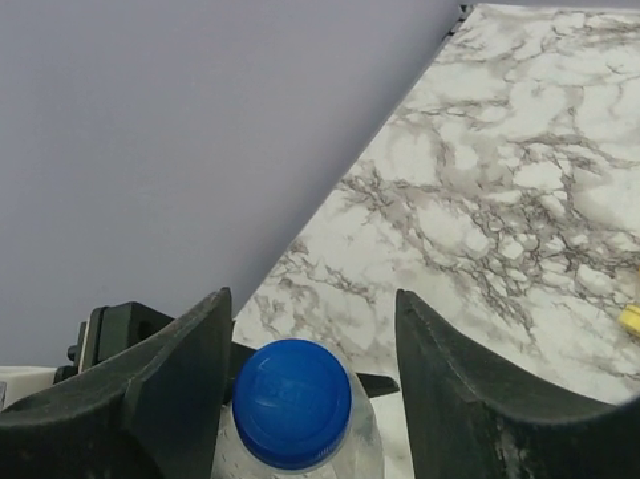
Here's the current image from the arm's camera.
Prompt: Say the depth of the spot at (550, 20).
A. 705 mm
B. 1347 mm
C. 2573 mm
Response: A

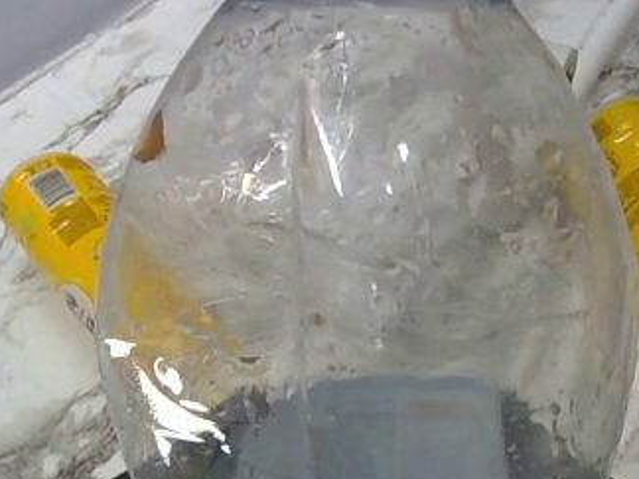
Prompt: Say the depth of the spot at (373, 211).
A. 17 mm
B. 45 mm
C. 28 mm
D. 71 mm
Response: D

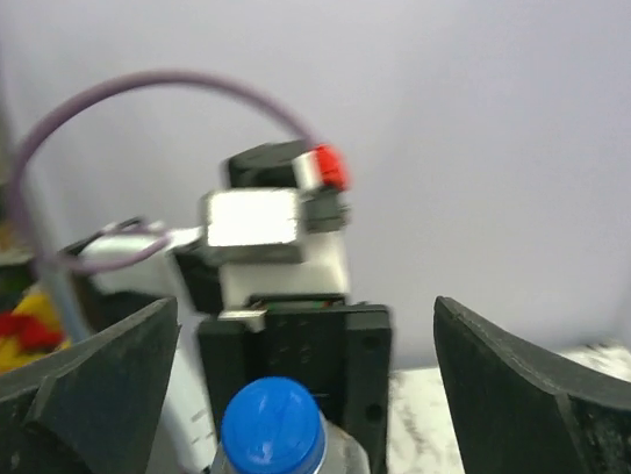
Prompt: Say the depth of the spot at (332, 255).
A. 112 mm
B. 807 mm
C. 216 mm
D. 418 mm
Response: C

